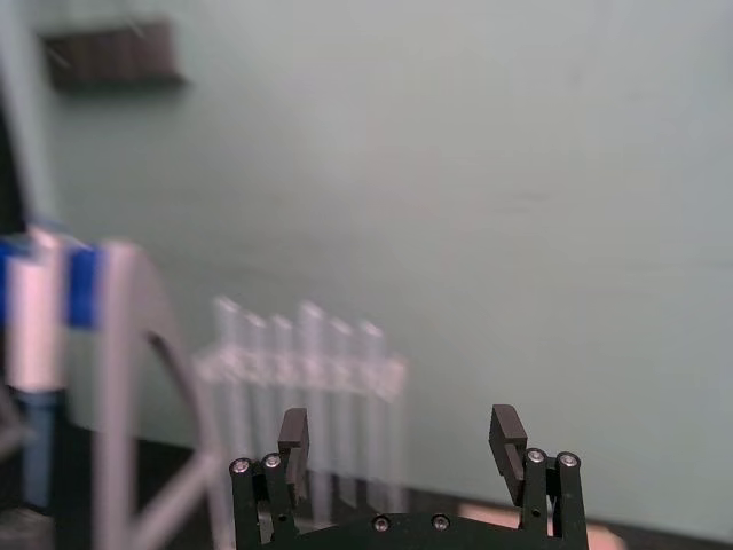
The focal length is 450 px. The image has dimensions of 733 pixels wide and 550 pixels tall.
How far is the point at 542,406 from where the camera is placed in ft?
2.326

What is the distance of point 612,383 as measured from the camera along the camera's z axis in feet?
2.197

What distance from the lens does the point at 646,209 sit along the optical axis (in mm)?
590

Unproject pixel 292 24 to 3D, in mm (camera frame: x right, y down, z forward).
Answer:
(-111, -380, 678)

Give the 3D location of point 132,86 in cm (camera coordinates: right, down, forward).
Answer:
(-40.4, -32.7, 77.3)

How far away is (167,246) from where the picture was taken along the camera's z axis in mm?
844

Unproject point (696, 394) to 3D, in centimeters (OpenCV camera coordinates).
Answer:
(47.7, 17.1, 64.3)

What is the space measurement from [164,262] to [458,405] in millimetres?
599

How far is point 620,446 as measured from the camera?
0.697 m

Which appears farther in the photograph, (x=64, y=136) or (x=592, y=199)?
(x=64, y=136)

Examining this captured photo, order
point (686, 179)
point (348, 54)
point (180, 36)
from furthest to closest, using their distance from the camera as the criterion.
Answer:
point (180, 36) → point (348, 54) → point (686, 179)

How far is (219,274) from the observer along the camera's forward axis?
830 millimetres

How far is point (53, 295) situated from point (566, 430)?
2.327 feet

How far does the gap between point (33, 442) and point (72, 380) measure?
769 millimetres

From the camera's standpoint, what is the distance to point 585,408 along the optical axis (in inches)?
27.26

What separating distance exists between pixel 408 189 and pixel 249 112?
291mm

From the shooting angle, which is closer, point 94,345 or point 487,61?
point 487,61

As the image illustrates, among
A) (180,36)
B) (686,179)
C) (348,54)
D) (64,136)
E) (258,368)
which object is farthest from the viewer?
(64,136)

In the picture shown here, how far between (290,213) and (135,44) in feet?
1.190

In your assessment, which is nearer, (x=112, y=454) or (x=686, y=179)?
(x=112, y=454)

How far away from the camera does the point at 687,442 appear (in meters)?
0.668

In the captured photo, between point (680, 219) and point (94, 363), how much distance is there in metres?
1.125

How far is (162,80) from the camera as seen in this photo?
75.5 cm
